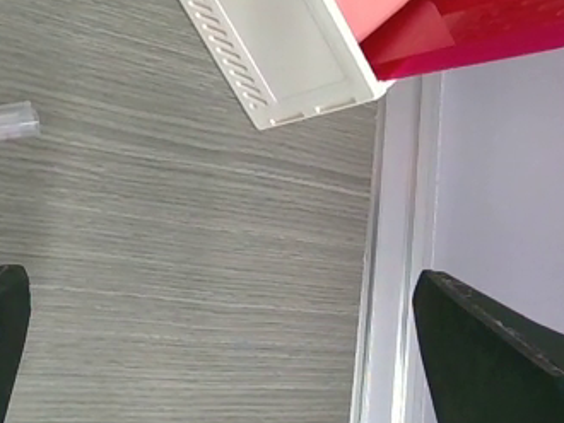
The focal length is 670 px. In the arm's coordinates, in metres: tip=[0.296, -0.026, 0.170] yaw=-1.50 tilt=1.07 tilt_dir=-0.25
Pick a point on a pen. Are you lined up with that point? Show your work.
Pen: pixel (9, 121)
Going straight down, the gripper lands at: (43, 278)
Offset right in the picture ≈ -0.019 m
Offset up in the picture ≈ 0.063 m
Picture right, in the arm's axes = (cos(yaw), sin(yaw)) = (cos(-1.50), sin(-1.50)) = (0.071, -0.997)
Picture up, in the arm's axes = (-sin(yaw), cos(yaw)) = (0.997, 0.071)
Move = offset right · picture right + offset up · picture up = -0.019 · (0.071, -0.997) + 0.063 · (0.997, 0.071) = (0.061, 0.023) m
New position = tip + move = (0.296, -0.026) + (0.061, 0.023) = (0.357, -0.003) m
Length of the move = √(0.061² + 0.023²) = 0.065 m
Lined up (within 0.02 m)? 0.065 ≥ 0.02, so no
